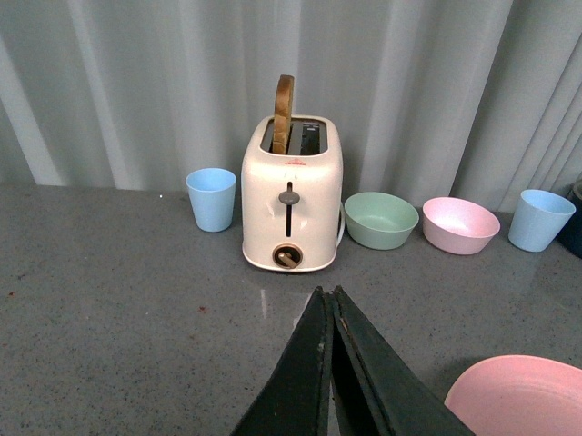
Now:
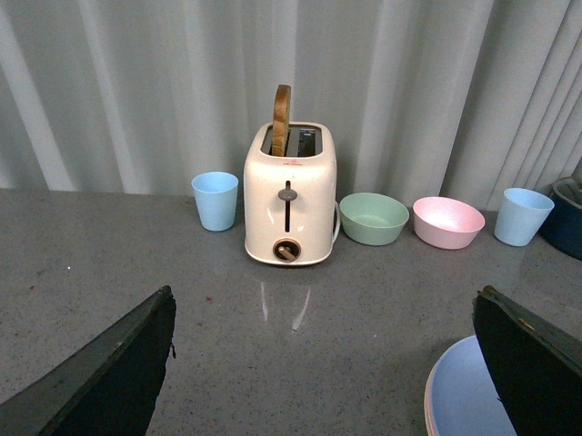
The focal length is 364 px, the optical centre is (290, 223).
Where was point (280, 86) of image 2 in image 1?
[282, 76]
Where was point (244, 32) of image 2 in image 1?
[243, 16]
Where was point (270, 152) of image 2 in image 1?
[271, 149]
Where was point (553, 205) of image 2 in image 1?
[574, 210]
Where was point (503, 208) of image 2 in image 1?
[519, 211]
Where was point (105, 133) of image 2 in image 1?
[95, 124]
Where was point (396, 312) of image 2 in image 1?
[404, 326]
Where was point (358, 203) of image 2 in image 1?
[364, 204]
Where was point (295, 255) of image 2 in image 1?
[296, 262]
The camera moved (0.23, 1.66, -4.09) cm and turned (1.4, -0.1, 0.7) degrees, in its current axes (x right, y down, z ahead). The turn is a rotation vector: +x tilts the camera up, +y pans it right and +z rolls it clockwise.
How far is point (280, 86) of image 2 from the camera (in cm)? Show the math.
Match in image 1: (282, 76)
Lens distortion: small
Without the rotation = (282, 76) rotated by (-1.4, 0.1, -0.7) degrees = (281, 86)
Parallax in x = 281 − 280 = 1 px, too small to triangulate
Depth by eye ≈ 53.5 cm
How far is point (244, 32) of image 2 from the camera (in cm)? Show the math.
Match in image 1: (243, 16)
Lens distortion: small
Without the rotation = (243, 16) rotated by (-1.4, 0.1, -0.7) degrees = (242, 28)
Parallax in y = 28 − 32 = -4 px, too small to triangulate
Depth by eye ≈ 60.5 cm
